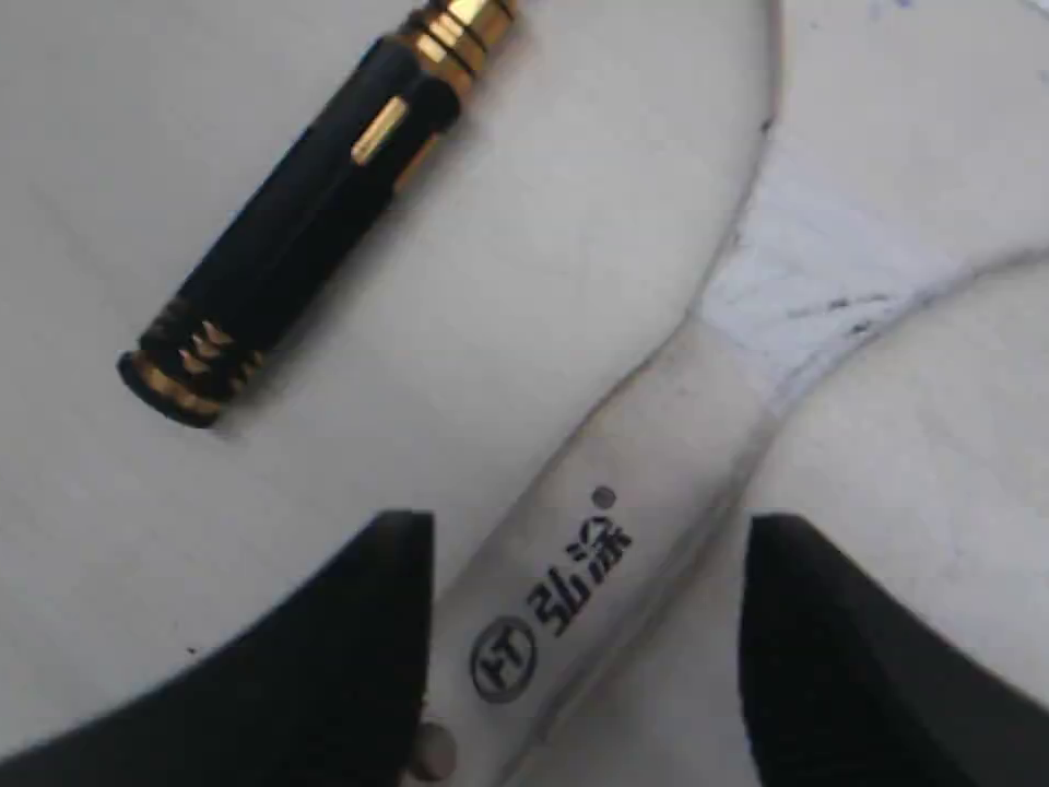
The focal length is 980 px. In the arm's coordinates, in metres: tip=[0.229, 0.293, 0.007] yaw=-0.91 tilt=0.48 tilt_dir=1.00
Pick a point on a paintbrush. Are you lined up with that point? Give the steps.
Paintbrush: pixel (656, 438)
Spot straight below the gripper: (614, 560)
Offset right in the image ≈ 0.006 m
Offset up in the image ≈ 0.019 m
Image right, in the arm's axes = (cos(yaw), sin(yaw)) = (cos(-0.91), sin(-0.91)) = (0.614, -0.790)
Image up, in the arm's axes = (-sin(yaw), cos(yaw)) = (0.790, 0.614)
Move = offset right × image right + offset up × image up = 0.006 × (0.614, -0.790) + 0.019 × (0.790, 0.614) = (0.019, 0.007) m
New position = tip + move = (0.229, 0.293) + (0.019, 0.007) = (0.248, 0.300) m
Distance to move = √(0.019² + 0.007²) = 0.02025 m
Lined up (within 0.02 m)? 0.02025 ≥ 0.02, so no
